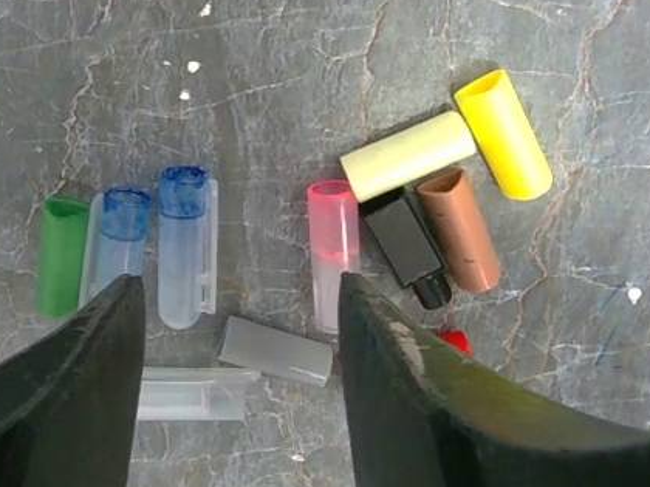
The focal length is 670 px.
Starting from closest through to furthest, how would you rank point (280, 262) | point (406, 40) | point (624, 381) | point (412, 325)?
1. point (412, 325)
2. point (406, 40)
3. point (280, 262)
4. point (624, 381)

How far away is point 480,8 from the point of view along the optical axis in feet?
0.515

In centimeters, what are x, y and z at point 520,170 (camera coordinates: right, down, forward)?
(4.6, -1.8, 16.5)

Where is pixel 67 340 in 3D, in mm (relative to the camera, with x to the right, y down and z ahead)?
(-40, 15, 101)

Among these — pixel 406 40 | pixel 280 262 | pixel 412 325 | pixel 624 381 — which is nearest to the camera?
pixel 412 325

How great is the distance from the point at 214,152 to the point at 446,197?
0.058 metres

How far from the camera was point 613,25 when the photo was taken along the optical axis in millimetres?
161

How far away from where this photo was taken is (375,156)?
16.2 centimetres

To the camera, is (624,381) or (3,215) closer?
(3,215)

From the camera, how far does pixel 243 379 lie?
0.189m

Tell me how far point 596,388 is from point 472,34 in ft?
0.361

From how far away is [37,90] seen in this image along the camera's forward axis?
0.156 m

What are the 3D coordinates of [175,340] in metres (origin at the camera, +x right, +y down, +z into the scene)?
(-0.043, 0.028, 0.188)

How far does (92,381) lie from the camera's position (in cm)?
9.2

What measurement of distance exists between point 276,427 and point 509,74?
0.119 metres

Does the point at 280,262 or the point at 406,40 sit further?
the point at 280,262

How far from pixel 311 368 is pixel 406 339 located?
8.2 centimetres

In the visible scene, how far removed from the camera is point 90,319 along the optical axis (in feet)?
0.363

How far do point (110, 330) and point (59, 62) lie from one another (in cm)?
8.1

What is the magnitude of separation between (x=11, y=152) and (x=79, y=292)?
0.041 meters

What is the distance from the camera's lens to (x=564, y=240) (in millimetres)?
184

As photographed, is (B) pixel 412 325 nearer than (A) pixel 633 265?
Yes

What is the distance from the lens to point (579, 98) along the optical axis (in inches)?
6.61
